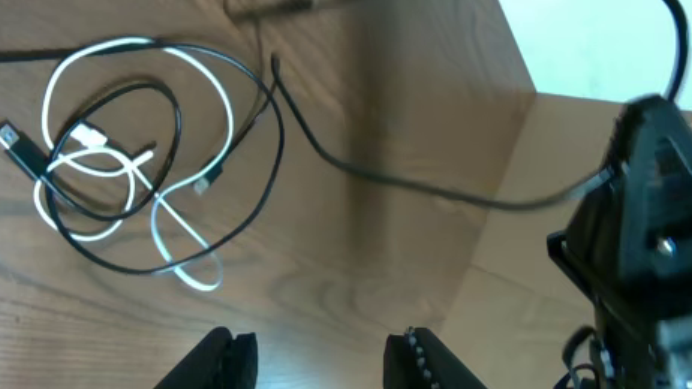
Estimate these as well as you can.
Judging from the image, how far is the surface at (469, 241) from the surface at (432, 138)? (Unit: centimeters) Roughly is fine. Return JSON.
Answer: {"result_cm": 33}
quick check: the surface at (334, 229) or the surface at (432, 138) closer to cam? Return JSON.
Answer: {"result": "surface at (334, 229)"}
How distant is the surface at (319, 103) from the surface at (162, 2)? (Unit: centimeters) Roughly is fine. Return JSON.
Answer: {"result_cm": 21}
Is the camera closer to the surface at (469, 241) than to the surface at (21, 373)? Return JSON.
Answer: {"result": false}
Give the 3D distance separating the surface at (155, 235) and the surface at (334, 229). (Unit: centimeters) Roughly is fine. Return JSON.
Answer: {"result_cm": 26}
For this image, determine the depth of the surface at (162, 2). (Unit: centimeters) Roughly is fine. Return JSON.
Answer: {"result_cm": 37}
